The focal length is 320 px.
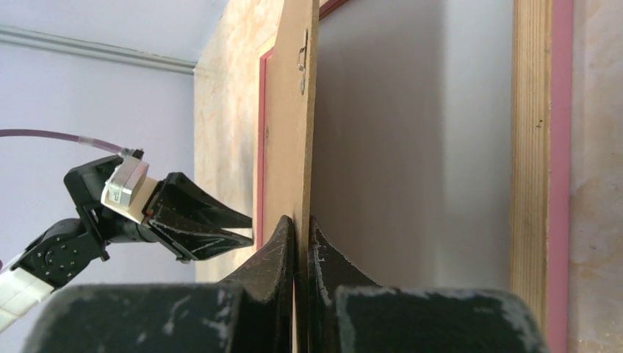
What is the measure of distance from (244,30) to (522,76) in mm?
463

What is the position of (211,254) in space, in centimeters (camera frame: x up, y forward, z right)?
(-9.6, 40.4, -12.8)

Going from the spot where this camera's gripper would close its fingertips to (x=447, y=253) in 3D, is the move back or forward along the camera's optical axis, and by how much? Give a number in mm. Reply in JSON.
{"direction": "forward", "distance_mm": 40}

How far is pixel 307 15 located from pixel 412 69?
0.111m

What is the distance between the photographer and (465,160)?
181 millimetres

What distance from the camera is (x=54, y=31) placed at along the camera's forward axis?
28.22 inches

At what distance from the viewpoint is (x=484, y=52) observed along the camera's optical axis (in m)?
0.172

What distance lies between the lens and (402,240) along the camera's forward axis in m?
0.219

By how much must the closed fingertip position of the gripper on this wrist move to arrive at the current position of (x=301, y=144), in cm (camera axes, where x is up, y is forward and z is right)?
(3.4, -2.0, 0.0)

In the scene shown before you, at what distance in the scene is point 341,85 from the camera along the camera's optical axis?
28.4 cm

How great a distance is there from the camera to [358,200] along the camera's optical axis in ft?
0.857

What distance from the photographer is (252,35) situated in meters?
0.485

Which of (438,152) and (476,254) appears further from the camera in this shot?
(438,152)

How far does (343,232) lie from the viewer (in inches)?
10.92

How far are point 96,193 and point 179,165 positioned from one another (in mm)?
496

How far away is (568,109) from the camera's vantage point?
13.9 centimetres

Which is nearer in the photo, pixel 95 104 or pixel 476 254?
pixel 476 254

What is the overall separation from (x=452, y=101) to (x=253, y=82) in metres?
0.351

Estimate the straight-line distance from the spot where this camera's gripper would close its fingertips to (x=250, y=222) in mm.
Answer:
280

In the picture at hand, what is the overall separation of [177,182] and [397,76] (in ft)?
0.945

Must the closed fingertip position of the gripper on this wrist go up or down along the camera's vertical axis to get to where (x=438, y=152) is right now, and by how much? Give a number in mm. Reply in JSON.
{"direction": "up", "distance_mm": 37}

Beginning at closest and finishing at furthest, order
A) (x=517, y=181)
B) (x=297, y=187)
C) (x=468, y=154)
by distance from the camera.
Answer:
1. (x=297, y=187)
2. (x=517, y=181)
3. (x=468, y=154)

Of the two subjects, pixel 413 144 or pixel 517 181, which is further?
pixel 413 144

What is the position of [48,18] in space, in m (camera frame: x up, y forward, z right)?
(0.342, 0.669, -0.560)

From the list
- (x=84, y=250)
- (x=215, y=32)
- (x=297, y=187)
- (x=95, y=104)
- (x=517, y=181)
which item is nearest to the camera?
(x=297, y=187)

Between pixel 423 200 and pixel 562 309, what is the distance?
0.088 meters

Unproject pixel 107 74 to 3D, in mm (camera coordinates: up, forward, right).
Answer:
(267, 807, -524)
